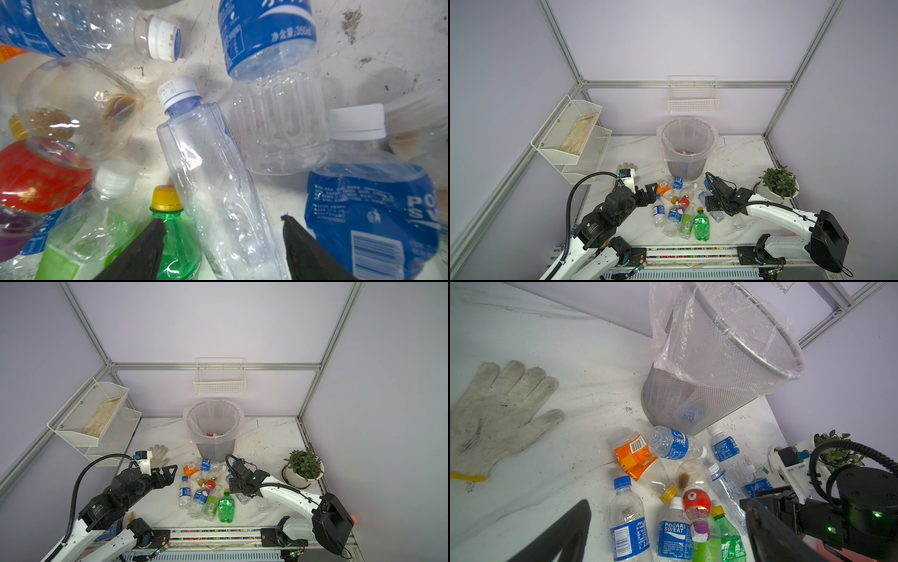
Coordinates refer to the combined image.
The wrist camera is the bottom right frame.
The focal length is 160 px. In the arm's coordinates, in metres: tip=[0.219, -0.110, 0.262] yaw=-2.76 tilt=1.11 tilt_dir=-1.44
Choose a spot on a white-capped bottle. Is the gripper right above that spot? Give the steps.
White-capped bottle: at (674, 534)
Going straight down, the gripper lands at: (608, 524)
Offset right in the picture ≈ 0.105 m
Offset up in the picture ≈ -0.014 m
Picture right, in the arm's axes = (cos(yaw), sin(yaw)) = (cos(-2.76), sin(-2.76)) = (-0.928, -0.372)
Picture up, in the arm's axes = (-sin(yaw), cos(yaw)) = (0.372, -0.928)
Move = offset right × picture right + offset up × picture up = 0.105 × (-0.928, -0.372) + (-0.014) × (0.372, -0.928) = (-0.103, -0.026) m
New position = tip + move = (0.219, -0.110) + (-0.103, -0.026) = (0.116, -0.136) m
Length of the move = √((-0.103)² + (-0.026)²) = 0.106 m
Lined up (within 0.02 m)? 0.106 ≥ 0.02, so no
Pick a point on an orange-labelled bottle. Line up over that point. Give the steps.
Orange-labelled bottle: at (635, 457)
Going straight down, the gripper lands at: (608, 524)
Offset right in the picture ≈ 0.034 m
Offset up in the picture ≈ 0.111 m
Picture right, in the arm's axes = (cos(yaw), sin(yaw)) = (cos(-2.76), sin(-2.76)) = (-0.928, -0.372)
Picture up, in the arm's axes = (-sin(yaw), cos(yaw)) = (0.372, -0.928)
Move = offset right × picture right + offset up × picture up = 0.034 × (-0.928, -0.372) + 0.111 × (0.372, -0.928) = (0.010, -0.116) m
New position = tip + move = (0.219, -0.110) + (0.010, -0.116) = (0.229, -0.226) m
Length of the move = √(0.010² + (-0.116)²) = 0.116 m
Lined up before moving (within 0.02 m)? 0.116 ≥ 0.02, so no
